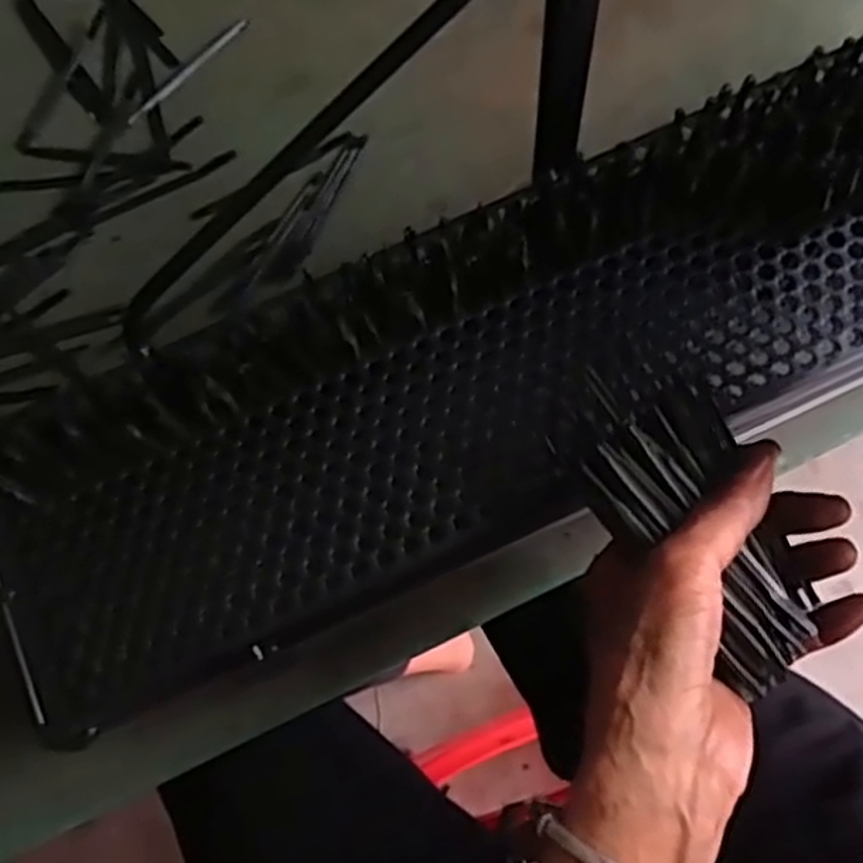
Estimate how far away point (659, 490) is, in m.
0.319
